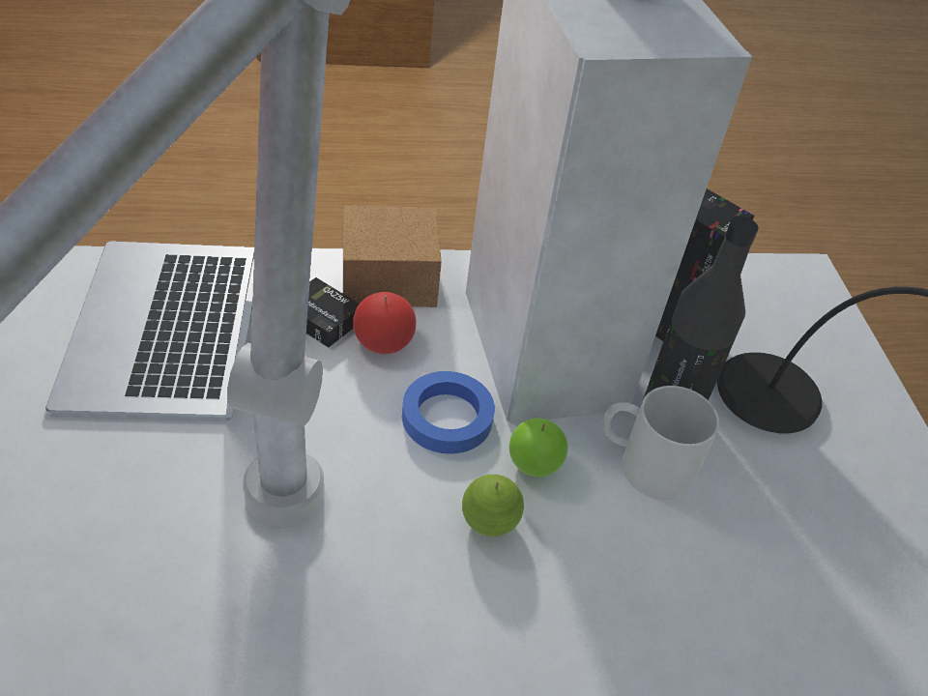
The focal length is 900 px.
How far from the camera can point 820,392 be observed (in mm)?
1195

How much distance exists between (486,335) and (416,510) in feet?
0.899

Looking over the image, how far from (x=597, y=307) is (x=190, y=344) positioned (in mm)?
519

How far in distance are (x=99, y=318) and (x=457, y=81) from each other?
6.935 feet

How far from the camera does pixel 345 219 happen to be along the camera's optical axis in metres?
1.242

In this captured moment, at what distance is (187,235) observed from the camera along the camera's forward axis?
235.8 centimetres

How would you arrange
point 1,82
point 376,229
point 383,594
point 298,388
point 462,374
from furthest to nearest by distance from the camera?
point 1,82
point 376,229
point 462,374
point 383,594
point 298,388

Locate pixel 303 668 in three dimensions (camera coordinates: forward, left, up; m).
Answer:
(0.881, 0.157, -0.313)

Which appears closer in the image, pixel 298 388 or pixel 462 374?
pixel 298 388

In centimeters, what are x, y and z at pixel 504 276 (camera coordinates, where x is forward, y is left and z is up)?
(107.9, -4.8, 8.5)

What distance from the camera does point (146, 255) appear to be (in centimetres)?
126.0

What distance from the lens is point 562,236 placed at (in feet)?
3.010

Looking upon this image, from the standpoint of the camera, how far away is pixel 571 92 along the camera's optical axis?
0.805 m

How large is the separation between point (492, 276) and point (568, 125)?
1.087ft

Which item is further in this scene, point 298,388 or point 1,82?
point 1,82

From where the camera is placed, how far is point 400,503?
3.368 feet

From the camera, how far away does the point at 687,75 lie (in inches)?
31.92
